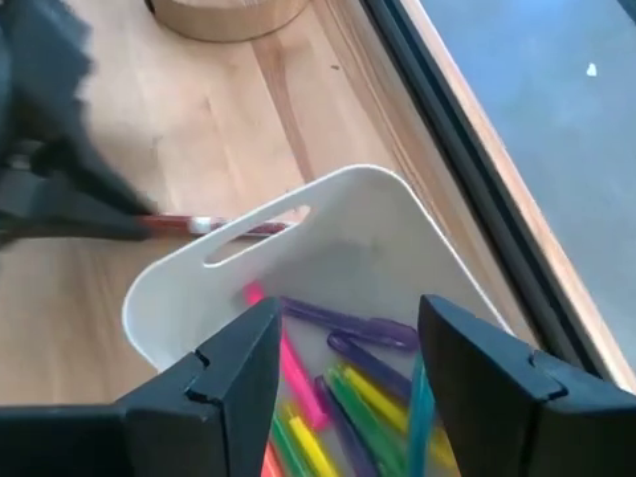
### Tell me how far it is between the point at x=298, y=365 and the white bin at x=339, y=231. Measure in millimeters.
81 mm.

### closer one? the point at x=616, y=100 / the point at x=184, y=196
The point at x=184, y=196.

### Is the white bin at x=339, y=231 further away from the camera than the point at x=69, y=66? (yes/no)
Yes.

### What's the depth to the point at x=298, y=365 in millimeters?
238 mm.

### Do you think the point at x=441, y=92 or the point at x=158, y=314 is closer to the camera?
The point at x=158, y=314.

